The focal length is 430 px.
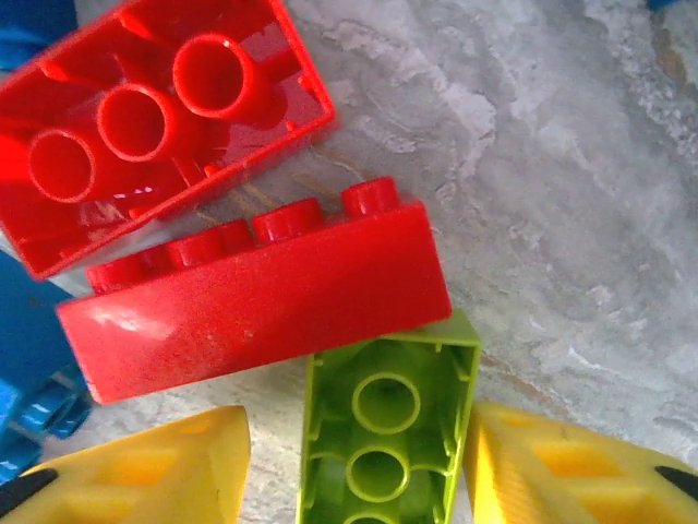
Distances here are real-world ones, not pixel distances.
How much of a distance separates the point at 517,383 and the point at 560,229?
38mm

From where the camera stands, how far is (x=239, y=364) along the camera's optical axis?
0.072 metres

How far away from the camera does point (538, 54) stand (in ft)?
0.283

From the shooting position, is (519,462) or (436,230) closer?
(519,462)

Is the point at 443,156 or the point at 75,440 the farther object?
the point at 75,440

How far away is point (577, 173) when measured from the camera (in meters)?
0.091

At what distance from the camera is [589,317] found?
0.320 feet

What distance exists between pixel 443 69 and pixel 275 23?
0.116 feet

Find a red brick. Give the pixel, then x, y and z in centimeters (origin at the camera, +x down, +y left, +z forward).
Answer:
(256, 300), at (0.6, 1.5, 7.0)

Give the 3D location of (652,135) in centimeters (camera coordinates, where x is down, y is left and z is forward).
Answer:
(-2.7, -6.3, 8.8)

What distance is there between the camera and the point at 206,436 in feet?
0.245

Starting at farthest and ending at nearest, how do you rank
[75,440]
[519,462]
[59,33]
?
[75,440]
[59,33]
[519,462]

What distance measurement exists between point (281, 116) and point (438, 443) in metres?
0.077

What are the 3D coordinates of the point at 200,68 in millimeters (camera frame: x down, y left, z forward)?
(-34, 26, 73)

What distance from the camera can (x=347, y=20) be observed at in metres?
0.087

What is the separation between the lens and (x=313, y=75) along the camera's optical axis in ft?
0.223

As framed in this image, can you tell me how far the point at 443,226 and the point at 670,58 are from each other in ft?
0.183

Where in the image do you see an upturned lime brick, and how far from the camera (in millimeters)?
(387, 437), 87 millimeters

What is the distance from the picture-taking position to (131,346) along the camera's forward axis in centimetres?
7.2
